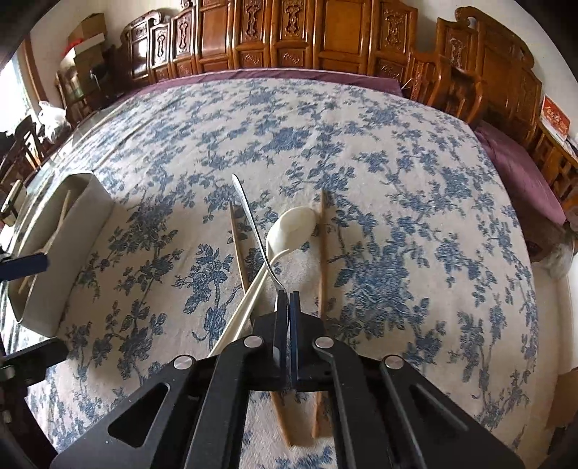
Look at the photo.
Q: Is the cream plastic ladle-type spoon near (293,226) less than 40 cm from the camera? Yes or no?
A: Yes.
Q: Of the two, point (160,123) and the slim stainless steel spoon near (253,224), which one is farther back?
A: Point (160,123).
Q: Point (314,227) or the blue floral tablecloth near (397,180): which one is farther away from the camera?
A: The blue floral tablecloth near (397,180).
Q: What's the distance from my viewpoint to point (411,306)? A rough figure will do.
A: 15 cm.
Q: What depth would a depth sensor at the camera report for point (427,278)? A rough figure will do.
A: 16 cm.
